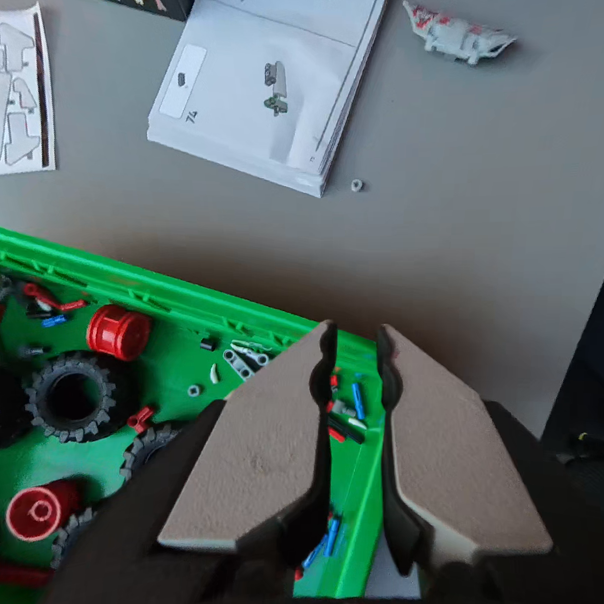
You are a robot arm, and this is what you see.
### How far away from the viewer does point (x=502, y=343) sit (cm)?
~25.0 centimeters

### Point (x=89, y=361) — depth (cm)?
~24.7 centimeters

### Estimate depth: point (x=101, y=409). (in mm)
~239 millimeters

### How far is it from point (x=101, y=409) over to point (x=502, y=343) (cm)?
~25.9 centimeters

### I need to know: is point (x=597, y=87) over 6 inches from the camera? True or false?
true

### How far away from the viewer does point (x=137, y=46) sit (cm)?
~32.4 centimeters

